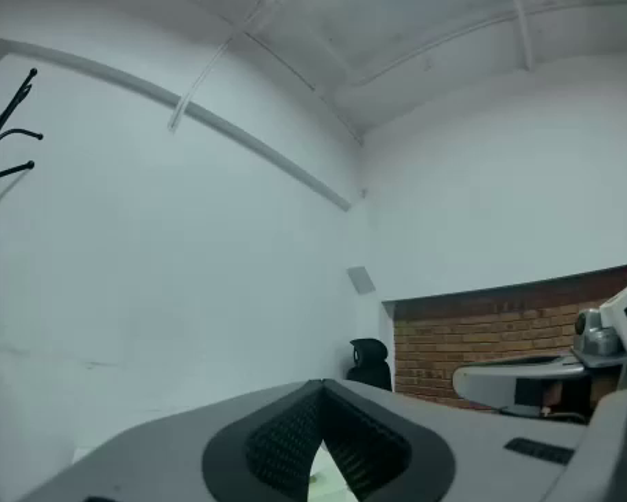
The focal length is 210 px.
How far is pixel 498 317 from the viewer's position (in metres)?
0.969

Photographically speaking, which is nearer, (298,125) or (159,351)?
(159,351)

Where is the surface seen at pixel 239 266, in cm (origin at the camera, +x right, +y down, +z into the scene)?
(-33.3, 6.7, 90.0)

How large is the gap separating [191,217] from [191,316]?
40.2 centimetres

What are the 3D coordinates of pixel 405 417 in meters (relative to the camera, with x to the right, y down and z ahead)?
(0.035, 0.063, 0.060)

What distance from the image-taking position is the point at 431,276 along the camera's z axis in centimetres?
121.6

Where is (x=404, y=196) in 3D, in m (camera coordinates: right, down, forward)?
(0.698, -0.432, 1.525)

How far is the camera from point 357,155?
77.71 inches

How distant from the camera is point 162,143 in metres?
0.764

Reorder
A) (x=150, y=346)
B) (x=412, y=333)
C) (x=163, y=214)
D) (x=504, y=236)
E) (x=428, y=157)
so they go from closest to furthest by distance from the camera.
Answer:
1. (x=150, y=346)
2. (x=163, y=214)
3. (x=504, y=236)
4. (x=412, y=333)
5. (x=428, y=157)

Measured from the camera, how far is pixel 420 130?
1.606 metres

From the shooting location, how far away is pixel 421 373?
117.1 cm

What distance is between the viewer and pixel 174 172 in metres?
0.786

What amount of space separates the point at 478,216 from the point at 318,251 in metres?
1.064

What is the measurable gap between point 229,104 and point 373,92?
1.379 metres

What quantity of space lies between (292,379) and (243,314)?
0.423 m

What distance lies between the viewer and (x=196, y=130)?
0.900 metres

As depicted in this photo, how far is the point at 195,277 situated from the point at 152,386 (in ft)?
1.405

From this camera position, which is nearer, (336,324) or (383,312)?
(336,324)

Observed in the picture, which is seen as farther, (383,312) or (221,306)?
(383,312)

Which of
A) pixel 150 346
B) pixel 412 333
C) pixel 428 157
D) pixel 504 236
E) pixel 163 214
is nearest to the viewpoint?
pixel 150 346

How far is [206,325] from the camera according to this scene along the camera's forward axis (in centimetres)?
72.3

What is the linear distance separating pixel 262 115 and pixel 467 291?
162.6cm
